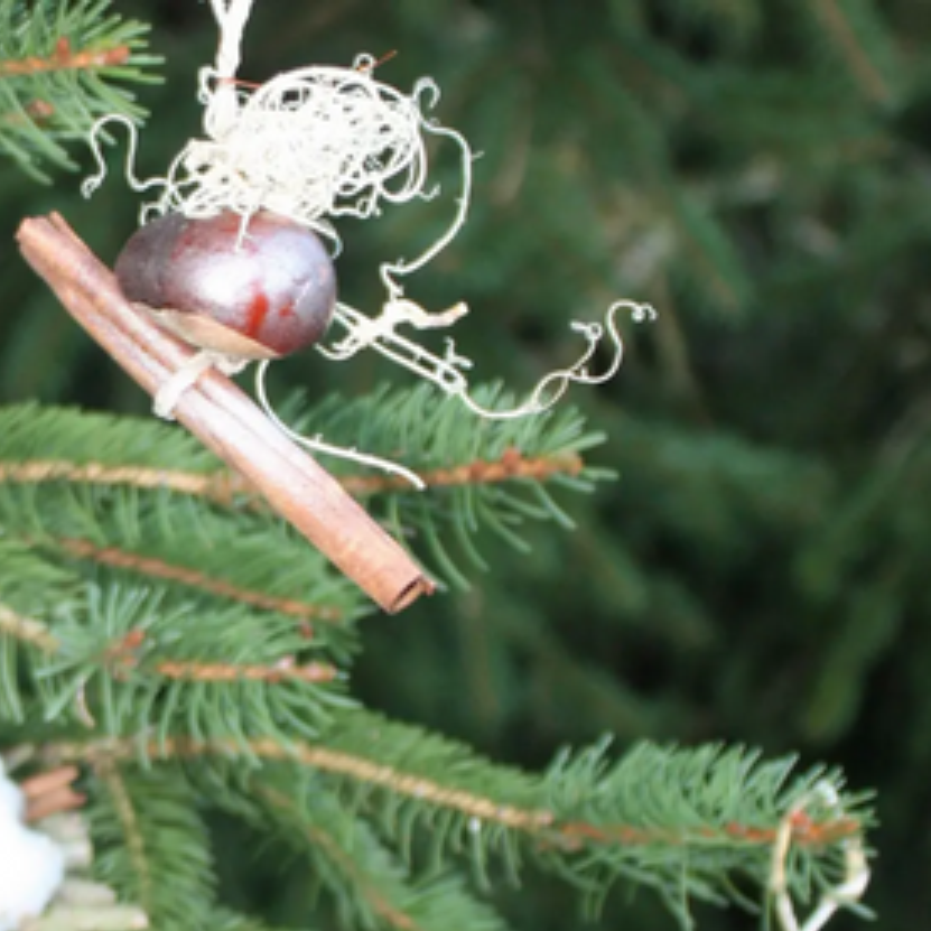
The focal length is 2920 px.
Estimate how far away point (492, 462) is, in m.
0.475
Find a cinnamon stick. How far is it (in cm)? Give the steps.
Position in the image: (226, 421)
Edges: (18, 226), (418, 596)
Apparent span = √((418 − 18)² + (596 − 226)²) = 545 px
Actual span ≈ 8.1 cm
Distance from the camera = focal length × actual span ÷ apparent span = 2920 × 8.1 ÷ 545 = 43.4 cm
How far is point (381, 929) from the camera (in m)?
0.520
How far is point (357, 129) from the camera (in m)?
0.438
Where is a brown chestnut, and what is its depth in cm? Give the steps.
Position in the image: (233, 280)
Edges: (115, 263), (331, 300)
Apparent span = √((331 − 115)² + (300 − 263)²) = 219 px
Actual span ≈ 3.2 cm
Distance from the camera = focal length × actual span ÷ apparent span = 2920 × 3.2 ÷ 219 = 42.7 cm
